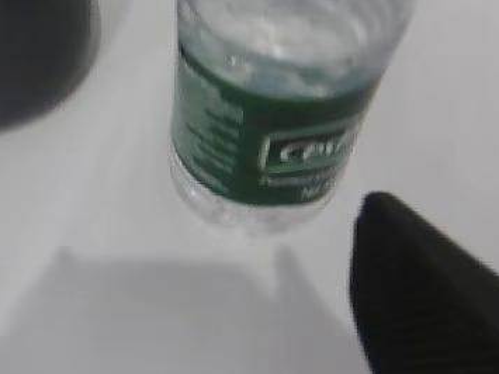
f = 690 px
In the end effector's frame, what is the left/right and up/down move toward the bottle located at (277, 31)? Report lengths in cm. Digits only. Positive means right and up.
(2.4, 2.5)

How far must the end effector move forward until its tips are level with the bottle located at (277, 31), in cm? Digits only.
4.9

